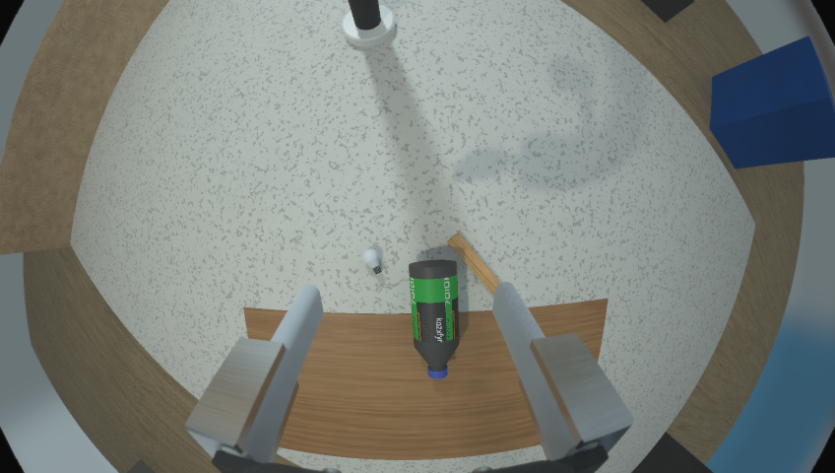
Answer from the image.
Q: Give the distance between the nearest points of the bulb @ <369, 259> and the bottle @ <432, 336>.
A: 42 mm
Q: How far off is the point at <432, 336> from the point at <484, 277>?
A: 122 mm
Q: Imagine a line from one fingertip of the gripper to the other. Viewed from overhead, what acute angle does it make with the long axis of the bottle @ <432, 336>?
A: 87°
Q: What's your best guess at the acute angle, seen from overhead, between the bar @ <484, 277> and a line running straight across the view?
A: 49°
